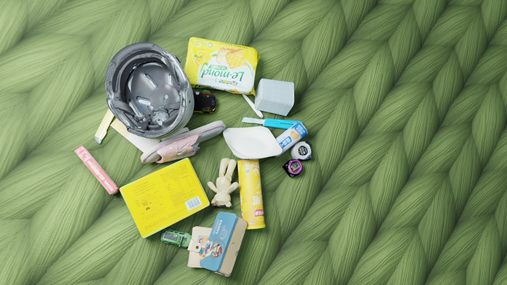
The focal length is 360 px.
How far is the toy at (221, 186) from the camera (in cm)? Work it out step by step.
Edge pixels: (233, 159), (214, 206)
Actual span across the line of sight ≈ 15.6 cm
Apparent span = √((233 − 214)² + (206 − 159)²) = 51 px
Distance = focal length × actual span ÷ apparent span = 360 × 15.6 ÷ 51 = 110.1 cm
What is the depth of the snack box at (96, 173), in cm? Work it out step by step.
Edge pixels: (78, 147), (116, 193)
Actual span across the line of sight ≈ 16.5 cm
Apparent span = √((116 − 78)² + (193 − 147)²) = 60 px
Distance = focal length × actual span ÷ apparent span = 360 × 16.5 ÷ 60 = 99.0 cm
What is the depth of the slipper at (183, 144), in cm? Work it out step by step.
Edge pixels: (140, 158), (225, 128)
Actual span across the line of sight ≈ 26.6 cm
Apparent span = √((225 − 140)² + (158 − 128)²) = 90 px
Distance = focal length × actual span ÷ apparent span = 360 × 26.6 ÷ 90 = 106.4 cm
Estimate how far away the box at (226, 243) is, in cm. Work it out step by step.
Edge pixels: (233, 213), (214, 272)
Actual span across the line of sight ≈ 17.9 cm
Apparent span = √((233 − 214)² + (272 − 213)²) = 62 px
Distance = focal length × actual span ÷ apparent span = 360 × 17.9 ÷ 62 = 103.9 cm
